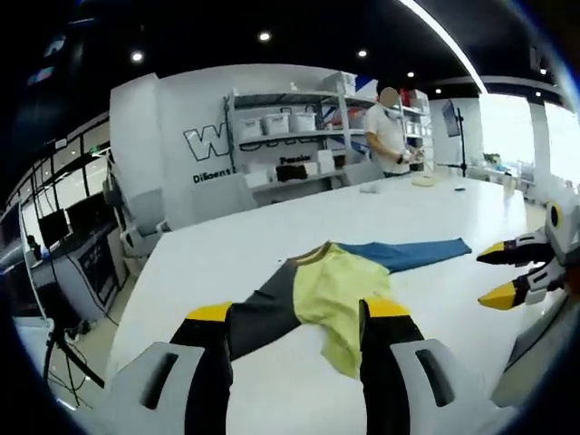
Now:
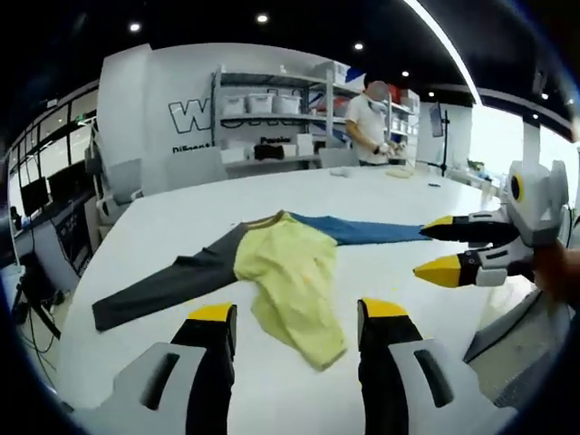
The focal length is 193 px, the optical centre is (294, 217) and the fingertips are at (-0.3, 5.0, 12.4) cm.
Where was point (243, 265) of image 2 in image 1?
[304, 308]
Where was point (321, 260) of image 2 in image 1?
[379, 293]
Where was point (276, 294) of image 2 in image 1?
[350, 338]
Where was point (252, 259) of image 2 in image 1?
[313, 301]
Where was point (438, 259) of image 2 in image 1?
[498, 288]
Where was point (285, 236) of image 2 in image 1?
[339, 271]
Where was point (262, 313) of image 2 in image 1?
[334, 355]
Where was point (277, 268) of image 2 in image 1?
[345, 311]
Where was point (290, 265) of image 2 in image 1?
[352, 303]
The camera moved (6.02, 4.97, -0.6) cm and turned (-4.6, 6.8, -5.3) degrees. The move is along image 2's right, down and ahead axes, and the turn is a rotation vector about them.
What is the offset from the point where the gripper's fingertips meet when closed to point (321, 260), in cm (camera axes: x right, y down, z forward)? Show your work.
In image 1: (379, 293)
Lens distortion: too large to triangulate
Estimated depth ≈ 36.3 cm
Right of the camera ≈ 5.1 cm
Down from the camera ≈ 8.3 cm
Offset = (right, down, depth) − fingertips = (5.1, 8.3, 36.3) − (-0.3, 5.0, 12.4) = (5.4, 3.3, 23.9) cm
Between the fingers? no
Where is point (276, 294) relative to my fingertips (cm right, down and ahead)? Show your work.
In image 1: (350, 338)
Lens distortion: too large to triangulate
Estimated depth ≈ 25.5 cm
Right of the camera ≈ -2.5 cm
Down from the camera ≈ 10.9 cm
Offset = (right, down, depth) − fingertips = (-2.5, 10.9, 25.5) − (-0.3, 5.0, 12.4) = (-2.2, 5.9, 13.1) cm
Between the fingers? no
